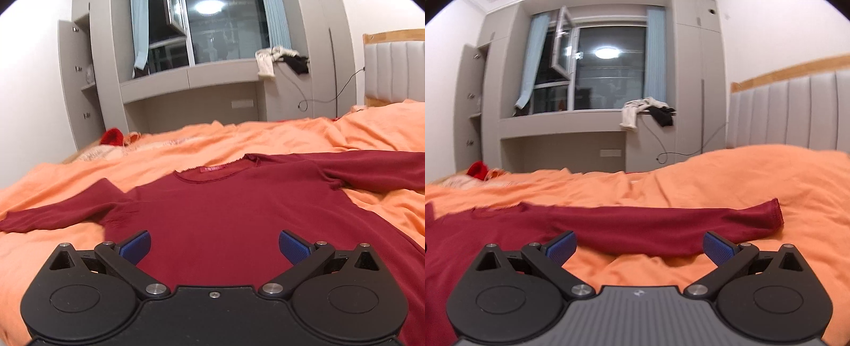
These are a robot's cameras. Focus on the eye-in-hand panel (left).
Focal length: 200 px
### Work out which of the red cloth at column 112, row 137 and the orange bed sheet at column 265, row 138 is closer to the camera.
orange bed sheet

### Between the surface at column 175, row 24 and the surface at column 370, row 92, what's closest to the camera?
surface at column 370, row 92

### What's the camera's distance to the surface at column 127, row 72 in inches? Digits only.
66.5

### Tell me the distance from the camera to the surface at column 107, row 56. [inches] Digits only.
56.4

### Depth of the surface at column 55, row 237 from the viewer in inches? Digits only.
11.0

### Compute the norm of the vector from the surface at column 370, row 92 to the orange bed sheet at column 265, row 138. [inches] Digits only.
46.0

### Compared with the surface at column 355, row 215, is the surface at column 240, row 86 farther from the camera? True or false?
True.

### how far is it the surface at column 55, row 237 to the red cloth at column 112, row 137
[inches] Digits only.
42.4

